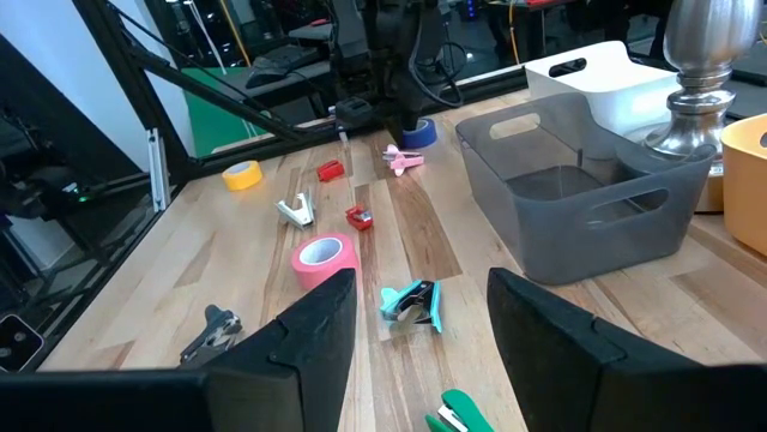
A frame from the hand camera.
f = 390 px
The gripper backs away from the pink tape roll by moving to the right.
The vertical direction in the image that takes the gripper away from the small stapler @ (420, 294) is up.
